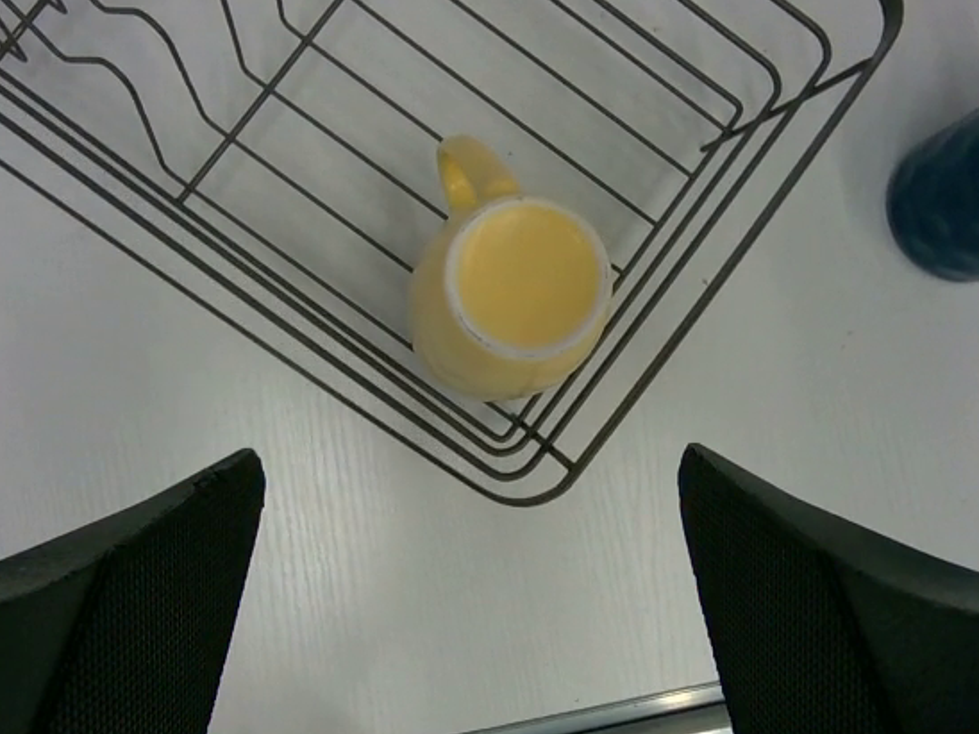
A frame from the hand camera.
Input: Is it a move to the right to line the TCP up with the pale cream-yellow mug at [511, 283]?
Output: yep
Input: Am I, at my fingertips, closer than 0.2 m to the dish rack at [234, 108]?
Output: nope
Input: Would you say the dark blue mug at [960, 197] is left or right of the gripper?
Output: That's right.
